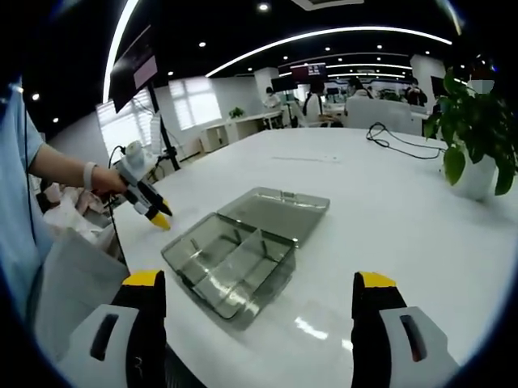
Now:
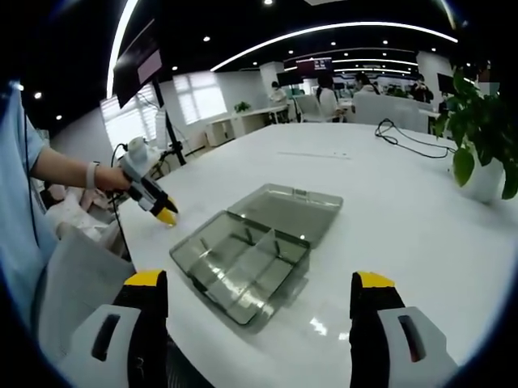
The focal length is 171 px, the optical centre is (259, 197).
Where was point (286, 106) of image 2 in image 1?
[281, 112]
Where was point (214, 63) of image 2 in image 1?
[210, 69]
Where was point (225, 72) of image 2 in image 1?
[220, 78]
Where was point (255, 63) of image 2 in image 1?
[250, 69]
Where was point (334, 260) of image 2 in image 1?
[320, 259]
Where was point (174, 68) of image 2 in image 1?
[170, 73]
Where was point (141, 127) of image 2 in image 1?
[136, 132]
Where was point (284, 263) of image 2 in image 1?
[271, 262]
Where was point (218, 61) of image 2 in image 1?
[213, 66]
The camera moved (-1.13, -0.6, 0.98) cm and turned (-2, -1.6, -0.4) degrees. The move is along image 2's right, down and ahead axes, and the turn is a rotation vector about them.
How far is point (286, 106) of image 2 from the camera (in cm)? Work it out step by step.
Same point in image 1: (281, 112)
Lens distortion: too large to triangulate
Estimated depth ≈ 358.0 cm
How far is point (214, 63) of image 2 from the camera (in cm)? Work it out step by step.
Same point in image 1: (210, 69)
Lens distortion: too large to triangulate
Estimated depth ≈ 402.7 cm
